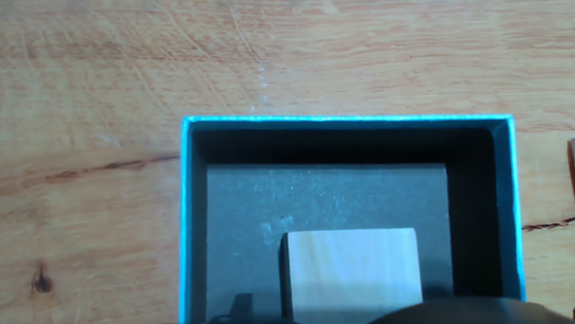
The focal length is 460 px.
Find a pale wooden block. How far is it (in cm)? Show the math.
Position in the image: (353, 266)
Endpoints: (291, 284), (419, 277)
Apparent size = √((419 − 291)² + (284 − 277)²) = 128 px
Real size ≈ 5.7 cm
Distance = focal length × real size / apparent size = 460 × 5.7 / 128 = 20.5 cm
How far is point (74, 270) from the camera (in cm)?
26.9
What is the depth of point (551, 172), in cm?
28.2
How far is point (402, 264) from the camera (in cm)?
20.7
